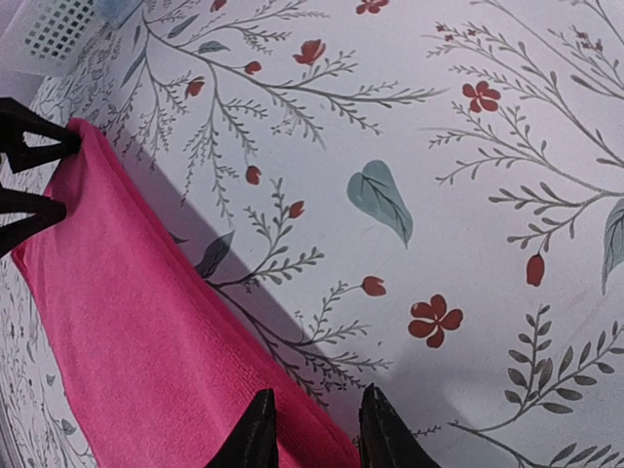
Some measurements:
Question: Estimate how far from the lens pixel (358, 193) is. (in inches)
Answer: Roughly 4.6in.

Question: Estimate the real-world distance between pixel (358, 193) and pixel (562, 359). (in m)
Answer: Around 0.091m, point to point.

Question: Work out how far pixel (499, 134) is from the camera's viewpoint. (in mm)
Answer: It's 99mm away.

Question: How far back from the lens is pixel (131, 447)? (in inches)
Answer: Roughly 5.0in from the viewpoint.

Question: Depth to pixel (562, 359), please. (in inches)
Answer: I'd say 3.1in.

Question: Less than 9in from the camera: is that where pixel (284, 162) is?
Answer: Yes

